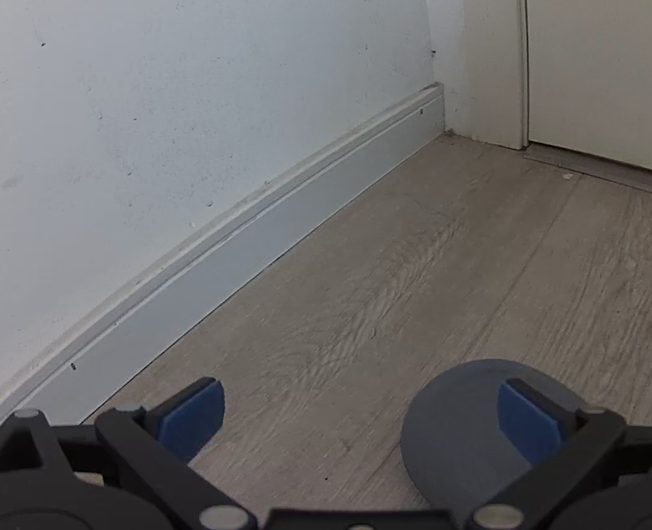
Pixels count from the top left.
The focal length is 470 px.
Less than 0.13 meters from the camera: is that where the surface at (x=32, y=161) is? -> no
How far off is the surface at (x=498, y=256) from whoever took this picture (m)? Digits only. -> 0.377
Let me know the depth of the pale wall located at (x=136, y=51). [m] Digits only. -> 0.275
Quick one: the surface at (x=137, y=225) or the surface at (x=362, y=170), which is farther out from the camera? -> surface at (x=362, y=170)
